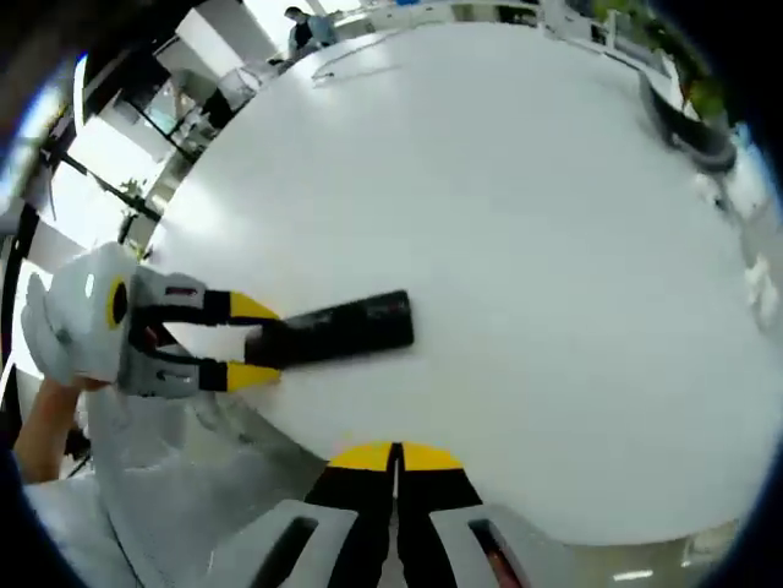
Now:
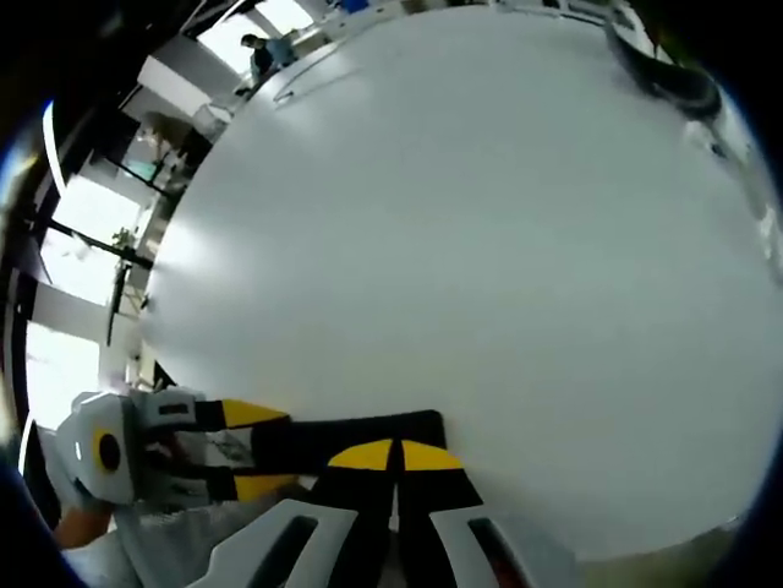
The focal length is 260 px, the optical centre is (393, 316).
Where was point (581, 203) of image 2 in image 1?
[581, 229]
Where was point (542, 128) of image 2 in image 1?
[559, 156]
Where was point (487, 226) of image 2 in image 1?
[494, 234]
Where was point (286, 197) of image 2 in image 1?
[308, 174]
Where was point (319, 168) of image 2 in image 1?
[345, 153]
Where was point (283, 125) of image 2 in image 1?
[312, 105]
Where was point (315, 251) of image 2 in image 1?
[330, 229]
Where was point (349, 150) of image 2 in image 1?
[376, 141]
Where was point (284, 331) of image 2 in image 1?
[288, 299]
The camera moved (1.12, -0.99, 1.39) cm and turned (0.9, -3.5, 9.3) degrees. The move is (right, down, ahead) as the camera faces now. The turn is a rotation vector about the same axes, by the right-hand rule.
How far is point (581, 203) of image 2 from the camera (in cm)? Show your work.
Match in image 1: (581, 229)
Lens distortion: too large to triangulate
Estimated depth ≈ 12.2 cm
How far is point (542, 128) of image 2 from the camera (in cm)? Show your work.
Match in image 1: (559, 156)
Lens distortion: too large to triangulate
Estimated depth ≈ 14.2 cm
